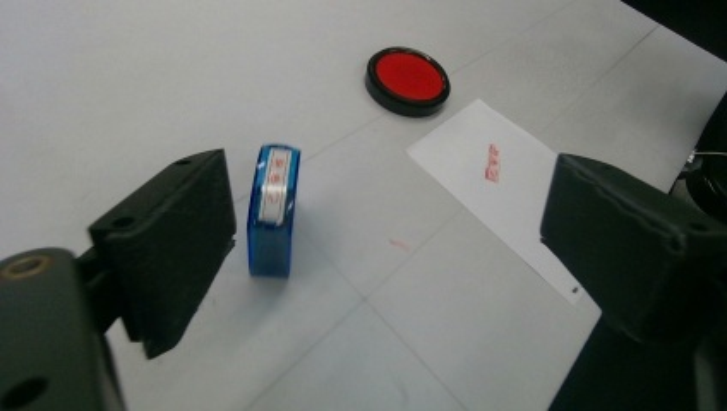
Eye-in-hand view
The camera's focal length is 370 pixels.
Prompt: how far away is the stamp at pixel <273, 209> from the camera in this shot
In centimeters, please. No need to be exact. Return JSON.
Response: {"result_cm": 16}

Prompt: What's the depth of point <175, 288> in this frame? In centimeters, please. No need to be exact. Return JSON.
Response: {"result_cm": 7}

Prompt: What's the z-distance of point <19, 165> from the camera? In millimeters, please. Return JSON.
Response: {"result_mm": 199}

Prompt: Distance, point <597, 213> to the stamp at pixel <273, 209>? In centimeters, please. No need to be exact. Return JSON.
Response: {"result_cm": 12}

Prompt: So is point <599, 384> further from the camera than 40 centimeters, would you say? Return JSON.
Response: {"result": false}

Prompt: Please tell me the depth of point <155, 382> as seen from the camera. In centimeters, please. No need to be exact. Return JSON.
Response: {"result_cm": 16}

